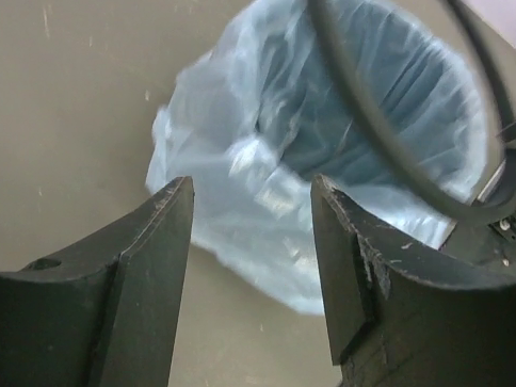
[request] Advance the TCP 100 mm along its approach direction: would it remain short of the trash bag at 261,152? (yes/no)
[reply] No.
